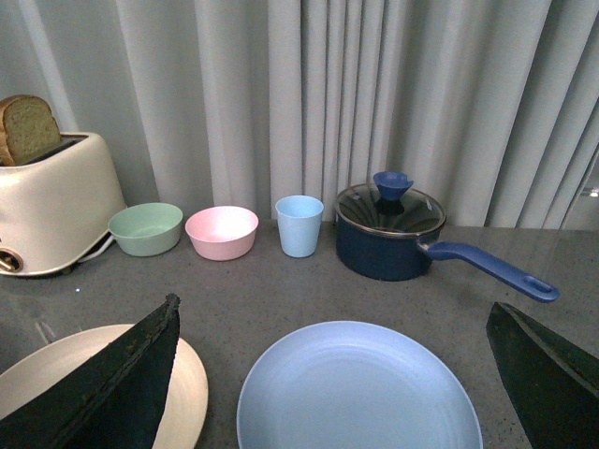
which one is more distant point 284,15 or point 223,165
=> point 223,165
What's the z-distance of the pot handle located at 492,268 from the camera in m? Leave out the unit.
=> 0.441
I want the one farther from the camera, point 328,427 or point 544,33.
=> point 544,33
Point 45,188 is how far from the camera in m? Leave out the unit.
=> 0.496
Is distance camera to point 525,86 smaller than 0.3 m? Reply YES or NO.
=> NO
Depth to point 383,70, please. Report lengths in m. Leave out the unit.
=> 0.566
